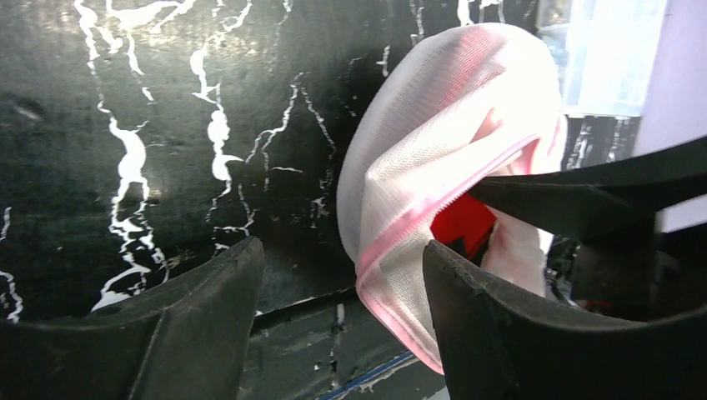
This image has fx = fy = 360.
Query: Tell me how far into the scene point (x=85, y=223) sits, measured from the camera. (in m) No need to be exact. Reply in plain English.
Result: The camera sees point (x=85, y=223) at a depth of 0.12 m.
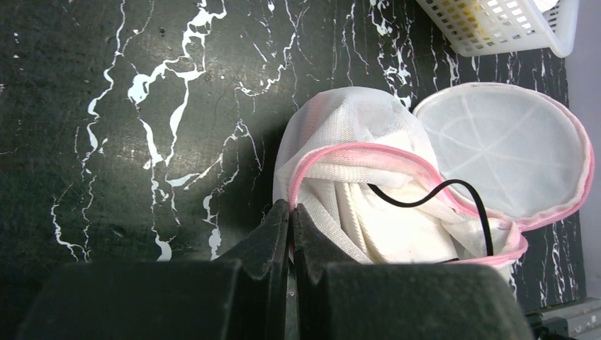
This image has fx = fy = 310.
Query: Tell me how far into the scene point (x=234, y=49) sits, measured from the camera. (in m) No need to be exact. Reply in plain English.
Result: The camera sees point (x=234, y=49) at a depth of 0.23 m.
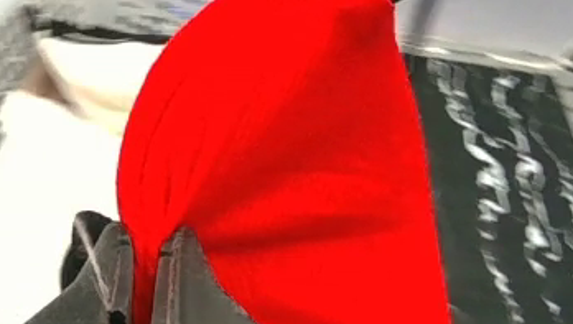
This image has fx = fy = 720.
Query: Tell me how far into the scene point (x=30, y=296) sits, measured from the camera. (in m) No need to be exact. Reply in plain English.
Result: The camera sees point (x=30, y=296) at a depth of 0.36 m.
